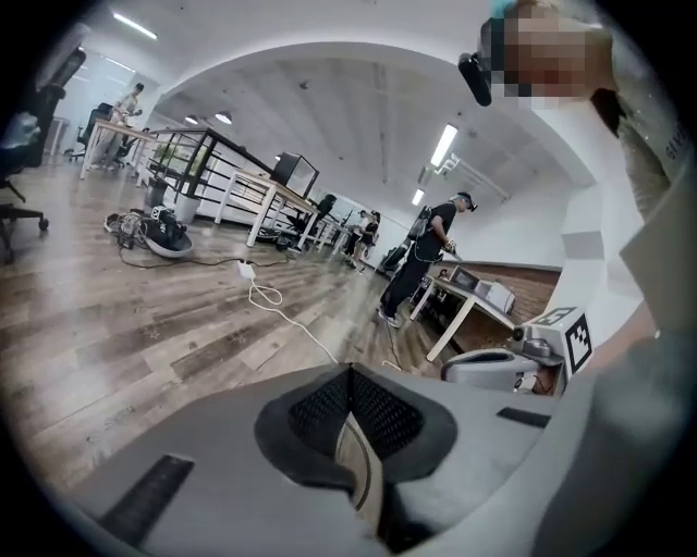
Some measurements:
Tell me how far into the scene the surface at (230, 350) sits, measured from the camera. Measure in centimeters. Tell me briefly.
53 centimeters, roughly.

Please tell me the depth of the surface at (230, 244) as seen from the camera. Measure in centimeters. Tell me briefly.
It's roughly 144 centimeters from the lens.

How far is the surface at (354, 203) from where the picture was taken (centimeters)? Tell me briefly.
Close to 589 centimeters.

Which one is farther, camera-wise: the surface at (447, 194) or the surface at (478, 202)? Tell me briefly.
Looks like the surface at (447, 194).

